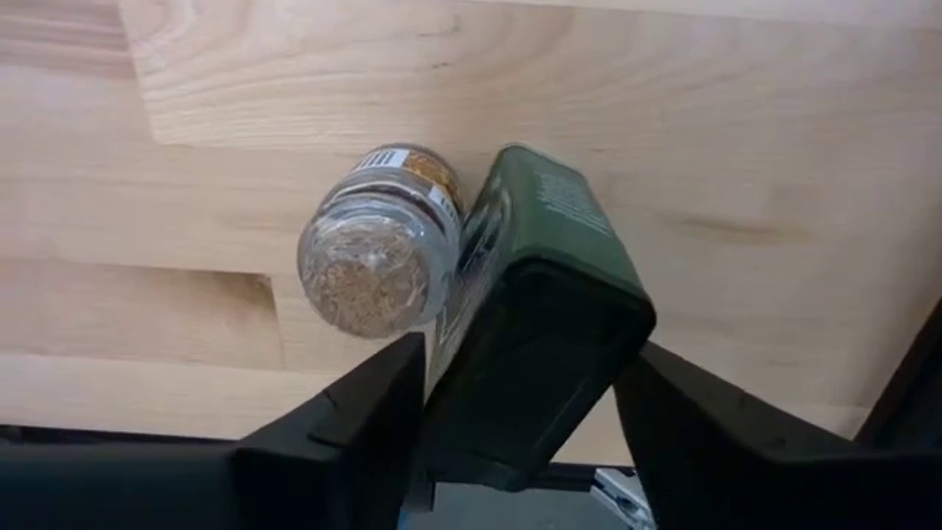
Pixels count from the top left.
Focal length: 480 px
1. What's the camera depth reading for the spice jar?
about 10.9 cm
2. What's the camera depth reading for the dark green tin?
about 8.9 cm
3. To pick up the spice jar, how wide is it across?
about 3.6 cm
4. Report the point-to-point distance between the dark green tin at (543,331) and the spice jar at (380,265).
about 4.1 cm
